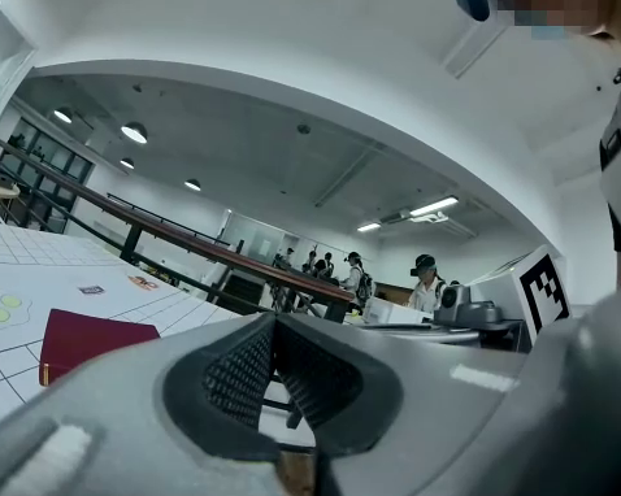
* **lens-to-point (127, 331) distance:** 0.3 m.
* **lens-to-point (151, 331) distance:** 0.3 m.
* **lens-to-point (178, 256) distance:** 4.9 m.
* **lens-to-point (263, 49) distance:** 1.0 m.
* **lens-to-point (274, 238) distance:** 5.4 m.
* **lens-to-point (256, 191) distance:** 5.3 m.
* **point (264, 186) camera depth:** 5.2 m.
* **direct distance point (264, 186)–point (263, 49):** 4.3 m.
